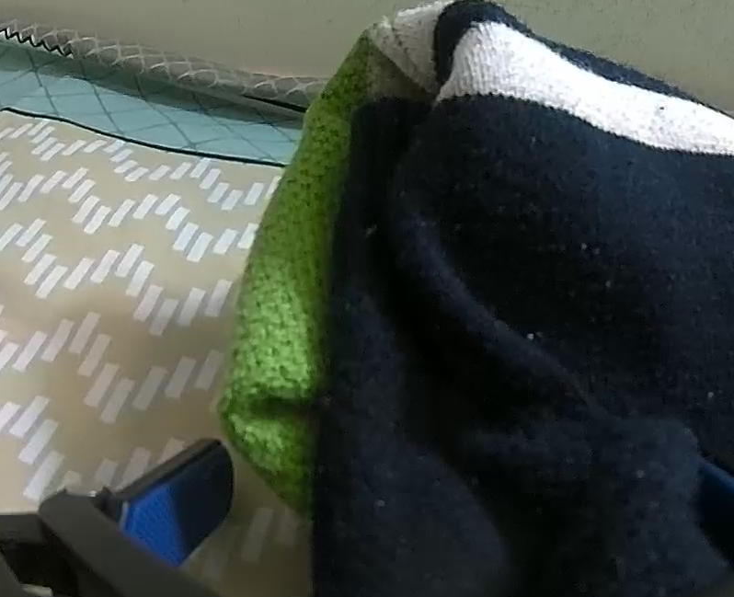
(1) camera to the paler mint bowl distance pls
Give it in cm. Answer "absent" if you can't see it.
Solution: absent
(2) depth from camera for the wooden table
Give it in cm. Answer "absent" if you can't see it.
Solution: absent
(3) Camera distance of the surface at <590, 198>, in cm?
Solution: 11.0 cm
